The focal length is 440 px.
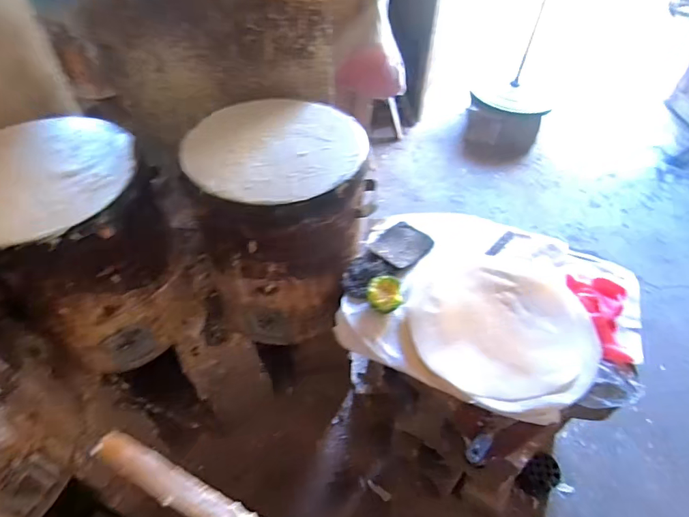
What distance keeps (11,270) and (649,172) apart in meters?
2.773

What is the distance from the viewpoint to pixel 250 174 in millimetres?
855

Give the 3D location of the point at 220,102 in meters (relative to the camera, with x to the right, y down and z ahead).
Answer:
(-0.334, -0.421, 1.197)

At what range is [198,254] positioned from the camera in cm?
122.2

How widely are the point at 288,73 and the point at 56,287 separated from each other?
71.7 centimetres

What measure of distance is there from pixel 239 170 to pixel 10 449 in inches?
25.50

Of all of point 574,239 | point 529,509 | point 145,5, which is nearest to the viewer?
point 145,5

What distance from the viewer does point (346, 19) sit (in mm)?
1985

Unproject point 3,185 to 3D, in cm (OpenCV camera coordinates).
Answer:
(-63.9, -13.7, 83.1)

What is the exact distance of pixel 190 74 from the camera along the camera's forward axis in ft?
3.941

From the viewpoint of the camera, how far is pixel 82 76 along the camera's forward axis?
2.013m

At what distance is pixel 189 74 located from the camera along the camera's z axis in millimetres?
1202

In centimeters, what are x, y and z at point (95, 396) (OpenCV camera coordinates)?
(-61.3, 34.0, 109.3)

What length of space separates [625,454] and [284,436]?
3.451 feet

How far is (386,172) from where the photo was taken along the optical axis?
92.71 inches

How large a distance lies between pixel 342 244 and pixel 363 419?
2.400 feet

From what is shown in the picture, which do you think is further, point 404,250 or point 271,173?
point 404,250

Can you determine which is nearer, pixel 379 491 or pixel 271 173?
pixel 271 173

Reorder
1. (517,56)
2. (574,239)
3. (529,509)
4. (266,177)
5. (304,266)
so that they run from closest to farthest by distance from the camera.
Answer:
(266,177), (304,266), (529,509), (574,239), (517,56)

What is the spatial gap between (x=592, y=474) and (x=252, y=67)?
4.934ft

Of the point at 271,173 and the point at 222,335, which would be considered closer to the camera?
the point at 271,173

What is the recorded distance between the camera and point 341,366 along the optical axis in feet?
4.705

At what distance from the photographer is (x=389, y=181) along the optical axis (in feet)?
7.645
